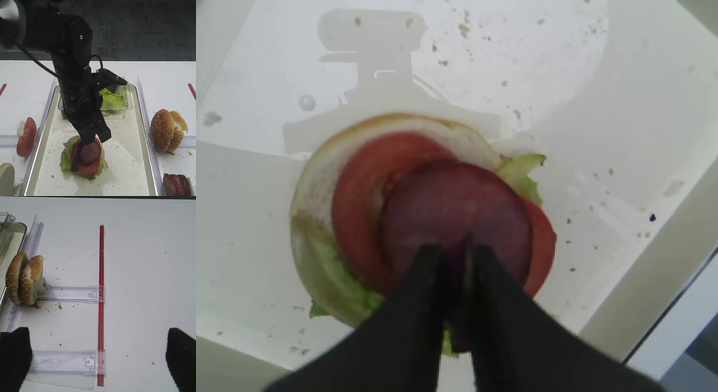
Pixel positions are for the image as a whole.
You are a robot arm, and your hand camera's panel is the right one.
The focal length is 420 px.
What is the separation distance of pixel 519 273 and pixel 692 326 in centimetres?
14.3

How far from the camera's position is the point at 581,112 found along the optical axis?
18.1cm

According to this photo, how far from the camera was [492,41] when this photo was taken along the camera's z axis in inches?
6.48

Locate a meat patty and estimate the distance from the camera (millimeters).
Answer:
(454, 212), 146 millimeters

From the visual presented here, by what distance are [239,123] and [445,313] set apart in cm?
11.0

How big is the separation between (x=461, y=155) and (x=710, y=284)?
0.543 feet

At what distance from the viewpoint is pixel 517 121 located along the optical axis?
178mm

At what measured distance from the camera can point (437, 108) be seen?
0.170m

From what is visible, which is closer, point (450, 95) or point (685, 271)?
point (450, 95)

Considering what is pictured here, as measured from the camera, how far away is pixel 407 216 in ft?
0.476

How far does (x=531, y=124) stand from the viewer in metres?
0.179

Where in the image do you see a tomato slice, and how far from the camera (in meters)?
(356,191), 0.150 meters

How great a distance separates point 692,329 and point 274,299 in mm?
221

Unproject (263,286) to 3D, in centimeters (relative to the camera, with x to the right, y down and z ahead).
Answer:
(-8.5, 3.9, 18.6)

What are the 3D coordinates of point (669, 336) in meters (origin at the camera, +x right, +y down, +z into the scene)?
(0.117, 0.077, 0.238)

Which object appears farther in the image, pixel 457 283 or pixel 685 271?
pixel 685 271

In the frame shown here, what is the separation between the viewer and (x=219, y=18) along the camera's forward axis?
14.7 cm

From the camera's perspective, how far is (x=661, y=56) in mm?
178

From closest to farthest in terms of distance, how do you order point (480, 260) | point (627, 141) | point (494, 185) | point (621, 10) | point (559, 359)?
point (559, 359) → point (480, 260) → point (494, 185) → point (621, 10) → point (627, 141)
